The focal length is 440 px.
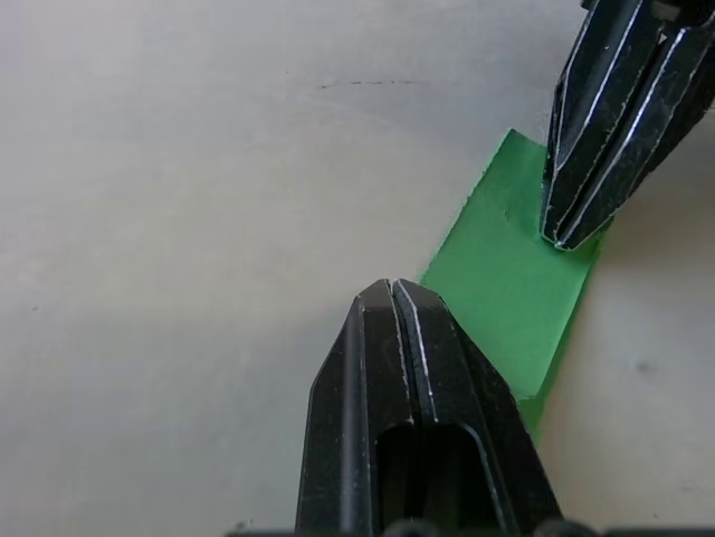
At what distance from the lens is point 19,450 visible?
0.087m

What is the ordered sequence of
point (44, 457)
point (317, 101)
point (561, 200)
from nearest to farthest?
point (44, 457)
point (561, 200)
point (317, 101)

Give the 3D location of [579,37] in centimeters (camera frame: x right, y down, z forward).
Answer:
(5.7, -5.9, 11.2)

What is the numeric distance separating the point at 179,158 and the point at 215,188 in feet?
0.053

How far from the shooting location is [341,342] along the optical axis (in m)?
0.075

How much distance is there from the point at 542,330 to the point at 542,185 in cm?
4.2

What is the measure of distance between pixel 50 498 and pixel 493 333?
9.8 centimetres

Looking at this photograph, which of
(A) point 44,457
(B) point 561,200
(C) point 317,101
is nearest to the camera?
(A) point 44,457

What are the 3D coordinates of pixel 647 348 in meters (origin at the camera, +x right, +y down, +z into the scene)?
(0.068, 0.019, 0.102)

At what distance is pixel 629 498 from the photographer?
3.44 inches

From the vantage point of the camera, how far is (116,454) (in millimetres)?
88

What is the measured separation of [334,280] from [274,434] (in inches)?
1.49

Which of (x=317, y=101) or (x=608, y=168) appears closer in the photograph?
(x=608, y=168)

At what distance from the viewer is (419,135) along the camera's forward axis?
0.436 feet

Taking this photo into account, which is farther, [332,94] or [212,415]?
[332,94]

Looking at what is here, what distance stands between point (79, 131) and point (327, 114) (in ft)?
0.244

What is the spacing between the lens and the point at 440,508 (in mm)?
61

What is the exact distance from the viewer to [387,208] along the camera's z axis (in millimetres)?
119

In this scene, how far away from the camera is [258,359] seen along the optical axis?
98 millimetres

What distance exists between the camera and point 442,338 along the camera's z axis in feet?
0.231

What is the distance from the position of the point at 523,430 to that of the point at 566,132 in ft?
0.264

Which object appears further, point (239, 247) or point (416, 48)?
point (416, 48)

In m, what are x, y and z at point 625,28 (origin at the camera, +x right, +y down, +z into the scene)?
(0.064, -0.057, 0.104)
